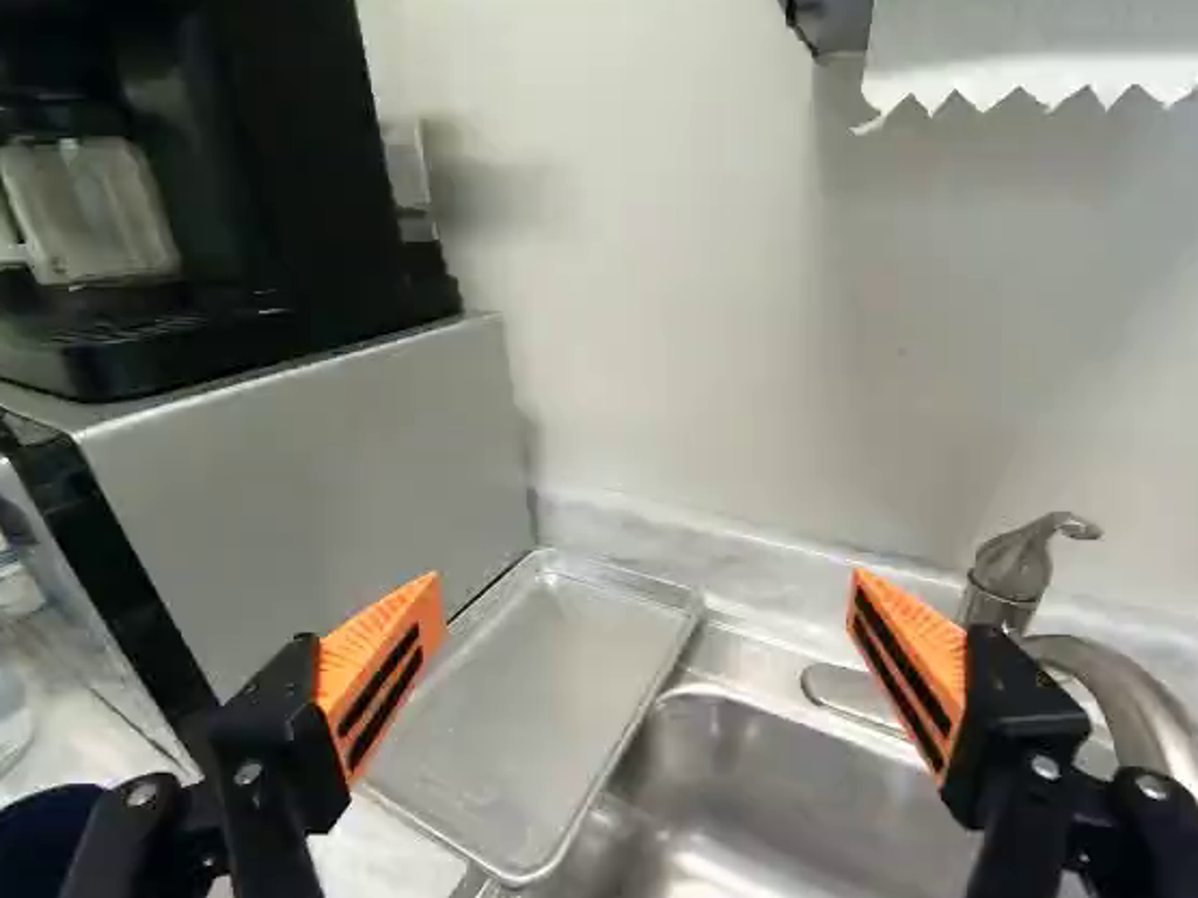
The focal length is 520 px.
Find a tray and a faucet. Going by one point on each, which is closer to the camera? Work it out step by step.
Tray: pixel (495, 760), depth ≈ 43.6 cm
Faucet: pixel (1147, 711), depth ≈ 23.7 cm
Comparison: 23.7 < 43.6
Closer: faucet
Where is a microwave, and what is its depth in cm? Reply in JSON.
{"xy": [158, 538], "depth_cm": 29.9}
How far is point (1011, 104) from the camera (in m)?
0.354
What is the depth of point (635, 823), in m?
0.495
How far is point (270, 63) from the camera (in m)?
0.333
